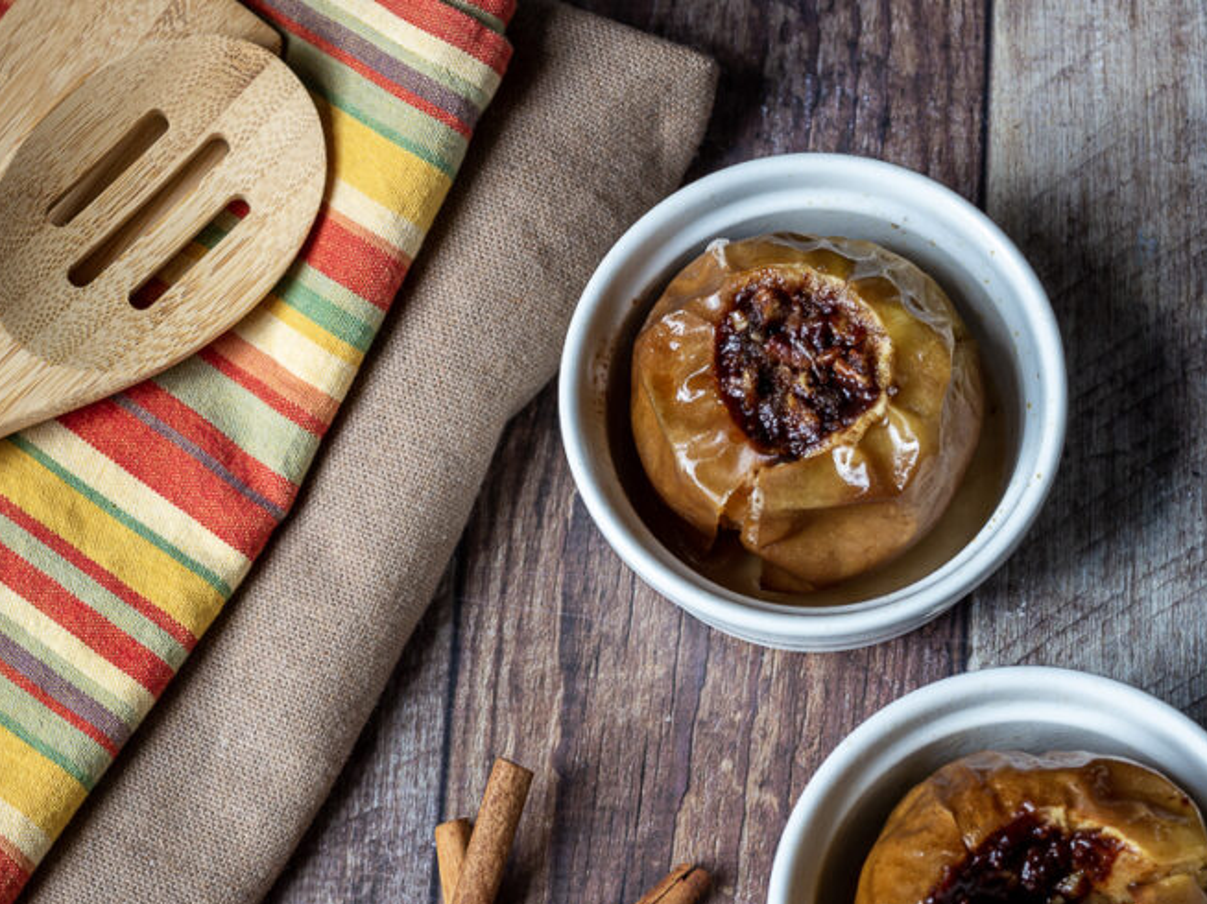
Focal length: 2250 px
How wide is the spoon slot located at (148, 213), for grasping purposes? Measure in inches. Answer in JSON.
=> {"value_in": 0.2}
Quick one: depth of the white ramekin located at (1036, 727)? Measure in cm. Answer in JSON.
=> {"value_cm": 43.0}
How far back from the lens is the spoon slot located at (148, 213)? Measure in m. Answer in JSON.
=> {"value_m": 0.469}
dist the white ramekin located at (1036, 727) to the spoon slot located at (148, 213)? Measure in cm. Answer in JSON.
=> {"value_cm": 21.0}
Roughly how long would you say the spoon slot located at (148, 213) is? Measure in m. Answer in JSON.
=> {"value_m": 0.043}
